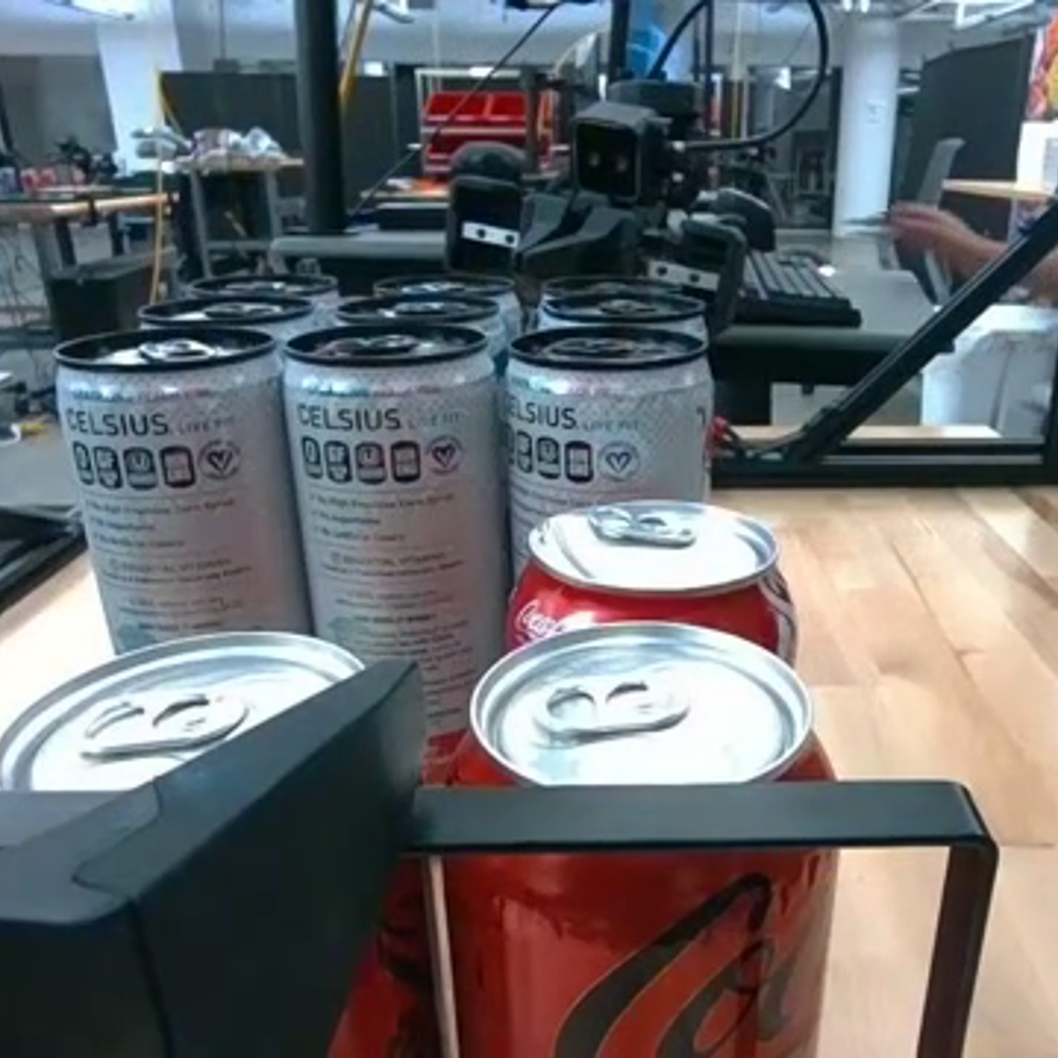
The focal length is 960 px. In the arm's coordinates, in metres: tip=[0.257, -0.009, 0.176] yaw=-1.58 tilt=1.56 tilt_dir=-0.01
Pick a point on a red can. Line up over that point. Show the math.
Red can: pixel (633, 956)
Spot straight below the gripper: (747, 795)
Error right in the picture ≈ -0.014 m
Error up in the picture ≈ 0.005 m (as if seen from straight overhead; perspective puts the point's pixel below the landing spot)
Picture right, in the arm's axes = (cos(yaw), sin(yaw)) = (cos(-1.58), sin(-1.58)) = (-0.009, -1.000)
Picture up, in the arm's axes = (-sin(yaw), cos(yaw)) = (1.000, -0.009)
Move = error right · picture right + error up · picture up = -0.014 · (-0.009, -1.000) + 0.005 · (1.000, -0.009) = (0.005, 0.014) m
Goal = tip + move = (0.257, -0.009) + (0.005, 0.014) = (0.262, 0.005) m
Distance to move = √(0.005² + 0.014²) = 0.015 m
Lined up to begin with (within 0.02 m)? 0.015 < 0.02, so yes
